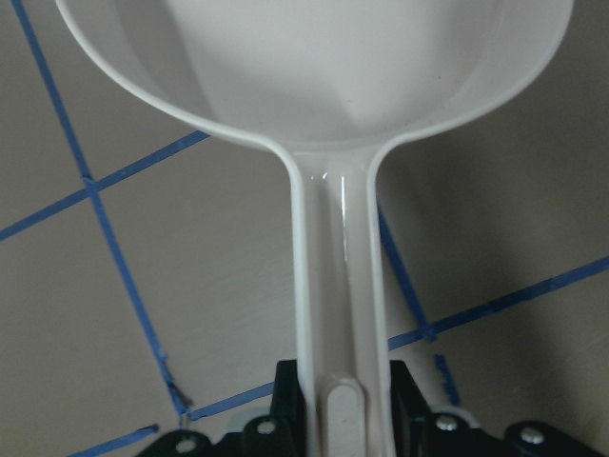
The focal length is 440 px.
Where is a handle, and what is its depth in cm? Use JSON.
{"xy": [341, 338], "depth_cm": 15.0}
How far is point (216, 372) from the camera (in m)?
0.41
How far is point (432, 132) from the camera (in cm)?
16.3
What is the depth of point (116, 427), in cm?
43.6
